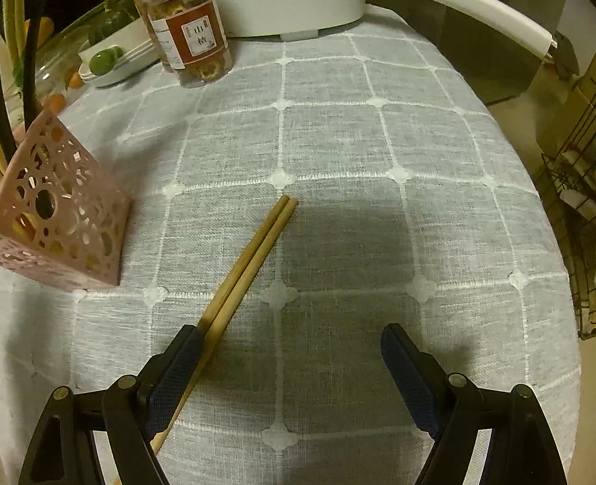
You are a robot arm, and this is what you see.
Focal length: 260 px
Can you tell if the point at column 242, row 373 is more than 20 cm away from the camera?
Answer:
Nope.
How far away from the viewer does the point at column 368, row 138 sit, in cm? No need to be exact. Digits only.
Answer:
16
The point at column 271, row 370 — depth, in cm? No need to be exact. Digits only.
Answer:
11
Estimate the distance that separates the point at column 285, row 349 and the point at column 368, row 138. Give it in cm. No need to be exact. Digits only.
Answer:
14
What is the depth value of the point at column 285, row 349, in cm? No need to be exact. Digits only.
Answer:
11
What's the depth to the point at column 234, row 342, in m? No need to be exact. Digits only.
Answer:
0.12
